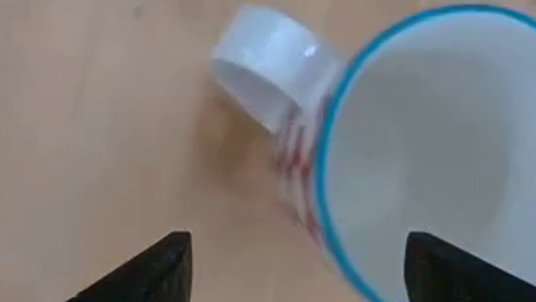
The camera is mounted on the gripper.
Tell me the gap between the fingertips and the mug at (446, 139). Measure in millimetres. 152 millimetres
